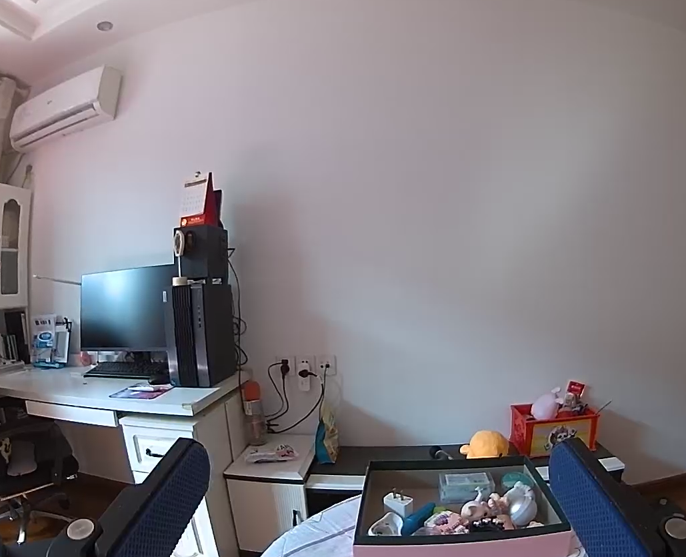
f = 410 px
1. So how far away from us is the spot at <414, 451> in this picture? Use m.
1.50 meters
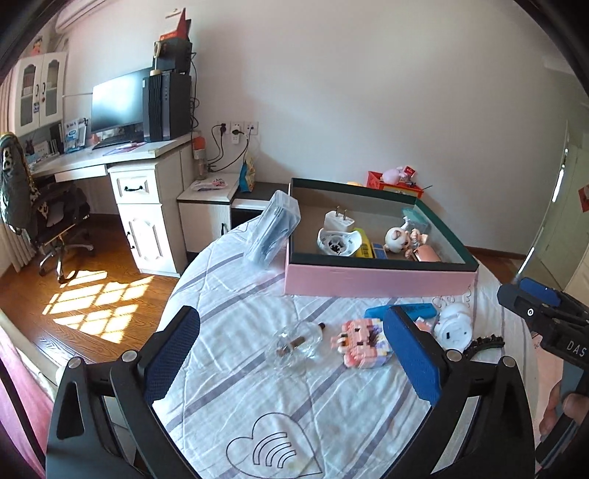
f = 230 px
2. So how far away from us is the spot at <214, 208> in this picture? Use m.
1.08 meters
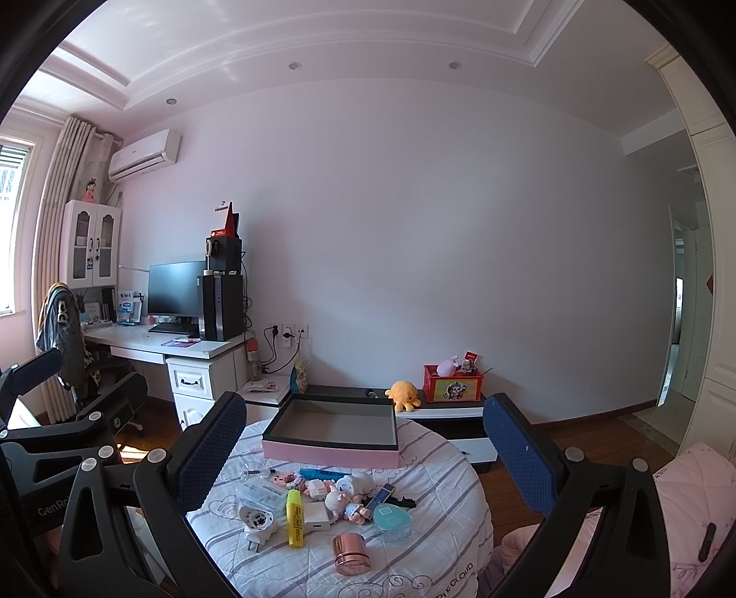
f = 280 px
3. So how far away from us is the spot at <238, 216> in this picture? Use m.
1.54 meters
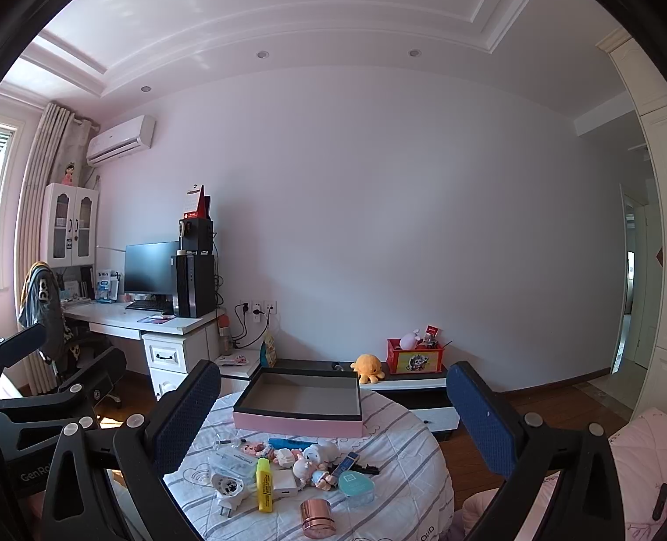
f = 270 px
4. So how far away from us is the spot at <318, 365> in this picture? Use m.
1.62 meters
